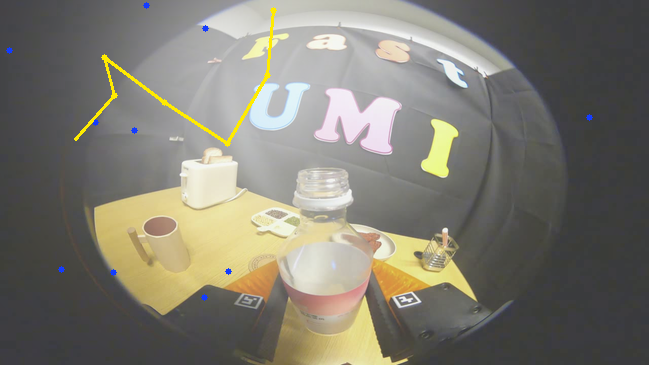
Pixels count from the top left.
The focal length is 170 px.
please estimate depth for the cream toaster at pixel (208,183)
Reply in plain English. The z-distance from the camera to the cream toaster at pixel (208,183) is 43.1 cm.
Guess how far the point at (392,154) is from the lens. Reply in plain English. The range from the camera to the point at (392,154) is 64.4 cm.
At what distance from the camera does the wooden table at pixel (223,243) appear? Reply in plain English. In camera coordinates, the wooden table at pixel (223,243) has a depth of 30.7 cm.
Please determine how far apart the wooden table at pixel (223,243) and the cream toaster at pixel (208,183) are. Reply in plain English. Straight-line distance, the wooden table at pixel (223,243) to the cream toaster at pixel (208,183): 25.1 cm.
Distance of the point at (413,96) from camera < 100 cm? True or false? True.
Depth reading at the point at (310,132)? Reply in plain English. The point at (310,132) has a depth from the camera of 67.9 cm.
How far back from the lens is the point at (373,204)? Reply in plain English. The depth of the point at (373,204) is 69.4 cm.
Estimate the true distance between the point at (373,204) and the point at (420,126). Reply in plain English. The point at (373,204) and the point at (420,126) are 44.9 cm apart.
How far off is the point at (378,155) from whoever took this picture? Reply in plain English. The point at (378,155) is at a depth of 65.5 cm.
